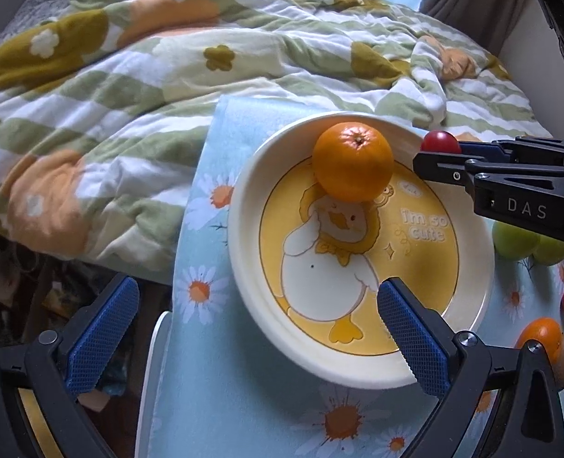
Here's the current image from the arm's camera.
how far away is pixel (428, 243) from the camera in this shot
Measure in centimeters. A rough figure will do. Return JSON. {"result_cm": 21}
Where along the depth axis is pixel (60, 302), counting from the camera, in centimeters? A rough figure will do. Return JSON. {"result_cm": 54}
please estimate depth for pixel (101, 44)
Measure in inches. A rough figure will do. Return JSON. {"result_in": 18}
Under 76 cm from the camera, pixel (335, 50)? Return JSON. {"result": true}
